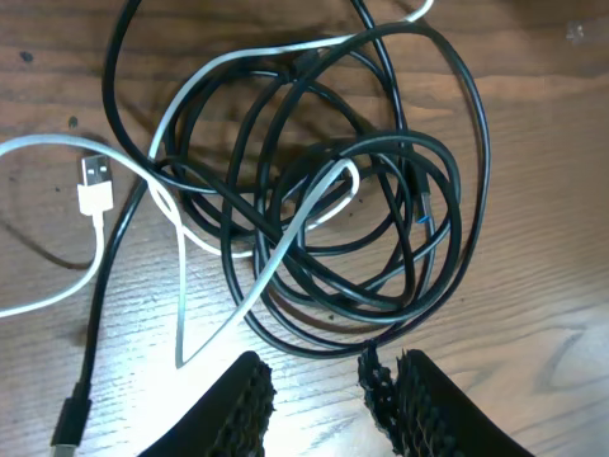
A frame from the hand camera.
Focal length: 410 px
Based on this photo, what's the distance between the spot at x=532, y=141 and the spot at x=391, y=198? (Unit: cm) ~12.3cm.
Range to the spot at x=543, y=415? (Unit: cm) ~31.4cm.
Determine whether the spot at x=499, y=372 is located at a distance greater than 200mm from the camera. Yes.
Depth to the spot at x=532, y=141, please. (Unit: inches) ~10.6in.
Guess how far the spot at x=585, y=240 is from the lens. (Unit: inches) ~11.7in.
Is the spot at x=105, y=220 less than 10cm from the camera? No.
